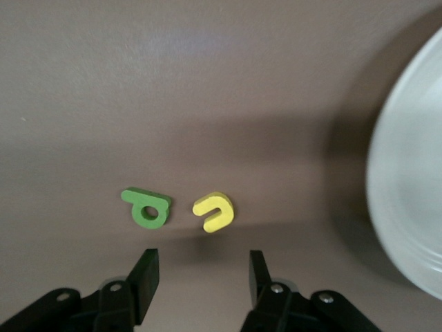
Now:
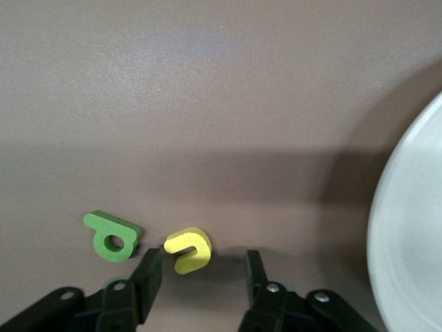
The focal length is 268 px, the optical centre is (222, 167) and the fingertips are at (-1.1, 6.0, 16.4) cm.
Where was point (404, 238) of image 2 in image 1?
[400, 180]
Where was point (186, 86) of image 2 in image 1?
[195, 68]
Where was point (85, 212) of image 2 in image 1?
[121, 189]
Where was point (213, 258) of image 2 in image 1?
[236, 215]
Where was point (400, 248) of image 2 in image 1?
[398, 189]
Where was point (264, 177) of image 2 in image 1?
[273, 141]
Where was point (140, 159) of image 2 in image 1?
[162, 138]
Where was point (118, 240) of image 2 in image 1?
[152, 210]
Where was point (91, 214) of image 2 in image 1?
[127, 190]
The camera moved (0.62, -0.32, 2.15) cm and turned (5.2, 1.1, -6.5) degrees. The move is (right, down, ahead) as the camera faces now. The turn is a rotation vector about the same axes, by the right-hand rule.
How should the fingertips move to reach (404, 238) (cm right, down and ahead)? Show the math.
Match in image 1: (400, 180)
Lens distortion: small
Without the rotation = (400, 180) rotated by (-5.2, -1.1, 6.5) degrees = (391, 224)
Shift in y = 224 - 238 = -14 px
Pixels from centre = 224 - 167 = 57 px
Depth = (focal length * move down - pixels from centre * move ahead) / shift = (268 * (-0.32) - 57 * 2.15) / (-14) = (-85.76 - 122.55) / (-14) = -208.31 / (-14) = 14.9 cm
Right of the camera = (x - centre x) * depth / focal length = (404 - 222) * 14.9 / 268 = 10.1 cm
Down from the camera = (y - centre y) * depth / focal length = (238 - 167) * 14.9 / 268 = 3.9 cm
From the fingertips = (right, down, depth) - fingertips = (10.1, 3.9, 14.9) - (-1.1, 6.0, 16.4) = (11.2, -2.1, -1.5) cm
Between the fingers? no
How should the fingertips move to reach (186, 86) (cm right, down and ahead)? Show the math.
Match in image 1: (195, 68)
Lens distortion: small
Without the rotation = (195, 68) rotated by (-5.2, -1.1, 6.5) degrees = (200, 92)
Shift in x = 200 - 186 = 14 px
Pixels from centre = 200 - 222 = -22 px
Depth = (focal length * move right - pixels from centre * move ahead) / shift = (268 * 0.62 - (-22) * 2.15) / 14 = (166.16 - (-47.3)) / 14 = 213.46 / 14 = 15.2 cm
Right of the camera = (x - centre x) * depth / focal length = (186 - 222) * 15.2 / 268 = -2.0 cm
Down from the camera = (y - centre y) * depth / focal length = (86 - 167) * 15.2 / 268 = -4.6 cm
From the fingertips = (right, down, depth) - fingertips = (-2.0, -4.6, 15.2) - (-1.1, 6.0, 16.4) = (-0.9, -10.6, -1.2) cm
Between the fingers? no
